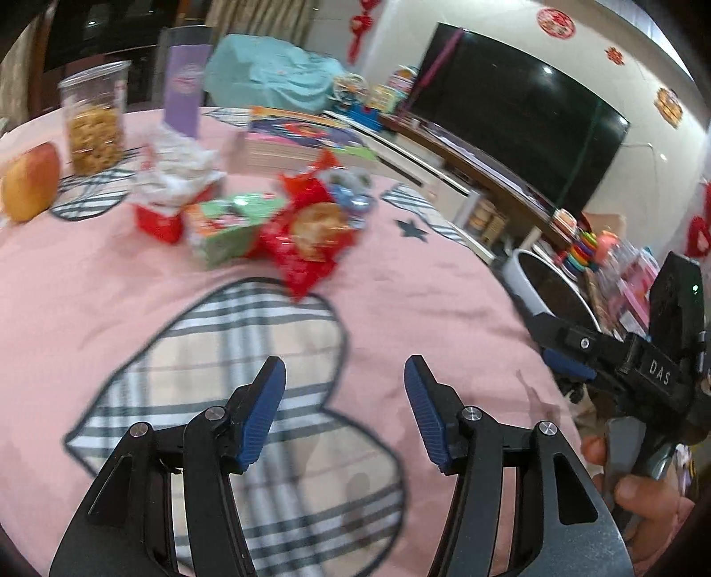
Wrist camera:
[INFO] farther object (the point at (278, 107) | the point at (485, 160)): the point at (278, 107)
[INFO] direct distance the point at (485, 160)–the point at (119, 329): 62.3 inches
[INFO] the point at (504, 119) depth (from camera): 40.6 inches
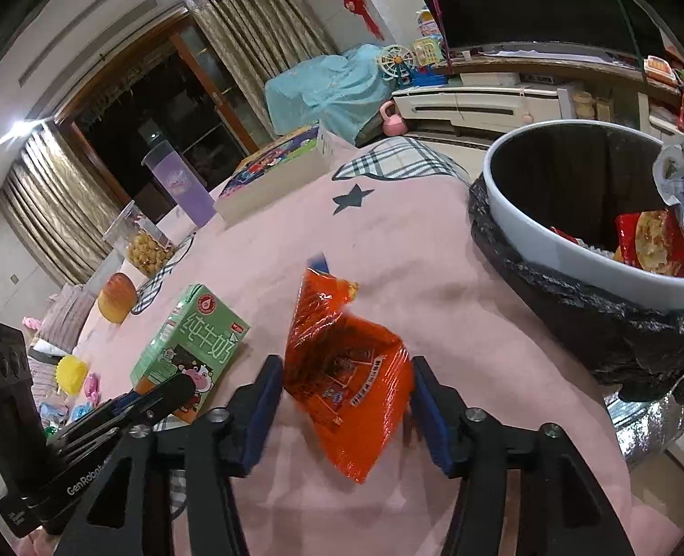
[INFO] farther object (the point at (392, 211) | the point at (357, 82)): the point at (357, 82)
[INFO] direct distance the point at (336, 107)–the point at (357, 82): 9.7 inches
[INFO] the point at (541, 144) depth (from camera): 6.9 inches
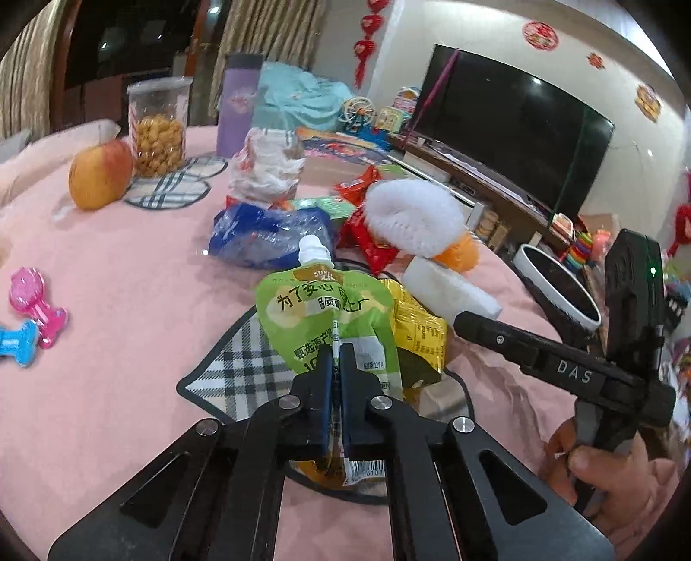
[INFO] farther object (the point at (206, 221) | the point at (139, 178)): the point at (139, 178)
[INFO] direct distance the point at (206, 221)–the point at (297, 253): 5.2 inches
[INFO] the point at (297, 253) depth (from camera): 7.1 inches
